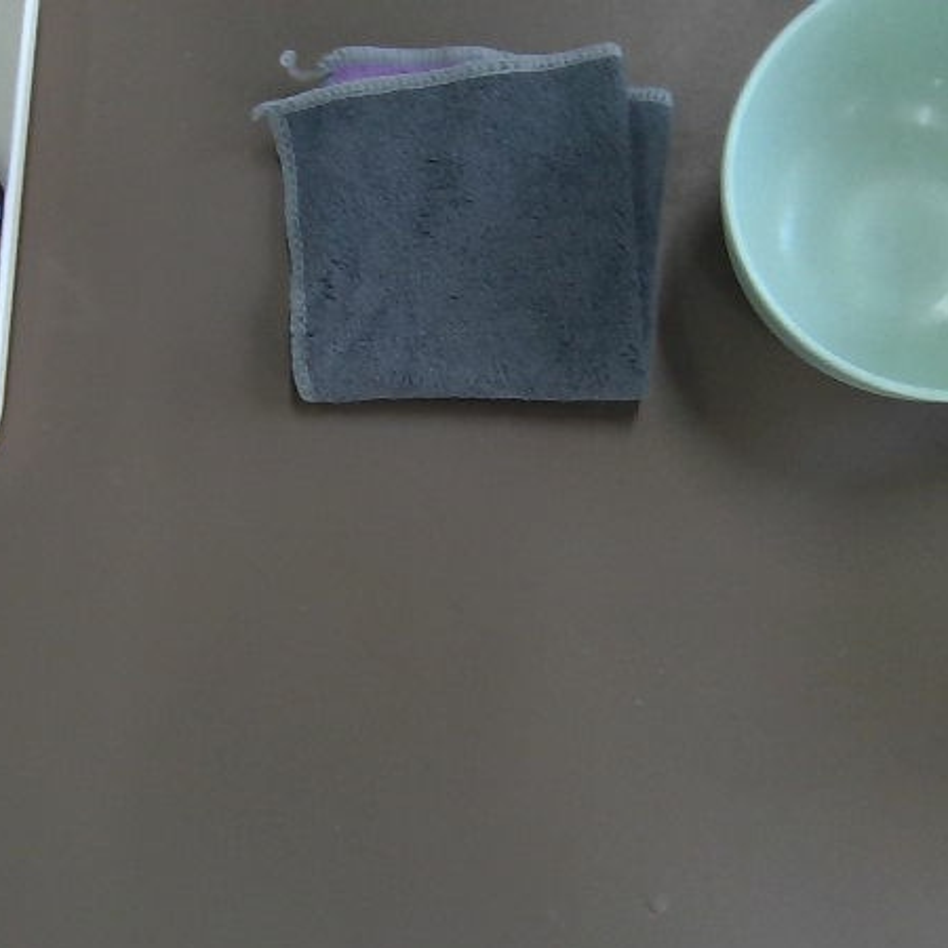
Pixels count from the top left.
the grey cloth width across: 132 mm
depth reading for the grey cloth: 342 mm
